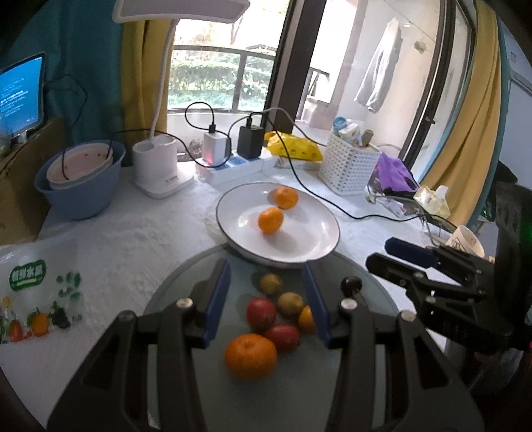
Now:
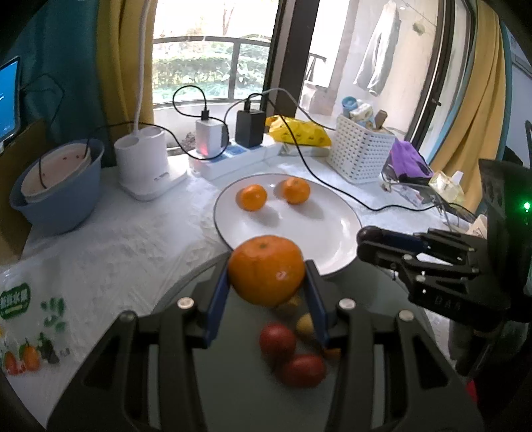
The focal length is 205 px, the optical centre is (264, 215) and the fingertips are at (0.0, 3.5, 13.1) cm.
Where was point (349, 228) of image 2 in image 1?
[328, 230]
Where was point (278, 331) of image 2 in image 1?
[261, 303]
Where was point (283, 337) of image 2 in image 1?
[266, 309]
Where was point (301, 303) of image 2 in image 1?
[283, 284]
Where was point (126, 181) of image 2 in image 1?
[141, 180]
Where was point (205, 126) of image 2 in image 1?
[211, 138]
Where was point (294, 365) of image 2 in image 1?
[273, 333]
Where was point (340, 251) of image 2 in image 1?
[318, 248]
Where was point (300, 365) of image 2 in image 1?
[278, 333]
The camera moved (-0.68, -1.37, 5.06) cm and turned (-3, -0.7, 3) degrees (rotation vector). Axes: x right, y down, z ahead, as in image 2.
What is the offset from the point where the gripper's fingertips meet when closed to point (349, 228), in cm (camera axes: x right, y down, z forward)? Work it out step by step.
Match in image 1: (328, 230)
Lens distortion: too large to triangulate
Depth by eye ~ 24.3 cm
Right of the camera ~ 10.7 cm
Down from the camera ~ 1.6 cm
Offset = (right, down, depth) - fingertips = (10.7, 1.6, 24.3) - (0.0, 3.5, 13.1) = (10.7, -1.9, 11.2) cm
Between the fingers? no
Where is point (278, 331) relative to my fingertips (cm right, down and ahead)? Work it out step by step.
Match in image 1: (261, 303)
Lens distortion: too large to triangulate
Depth by eye ~ 13.6 cm
Right of the camera ~ 1.0 cm
Down from the camera ~ 8.8 cm
Offset = (right, down, depth) - fingertips = (1.0, 8.8, 13.6) - (0.0, 3.5, 13.1) = (1.0, 5.3, 0.5) cm
Between the fingers? no
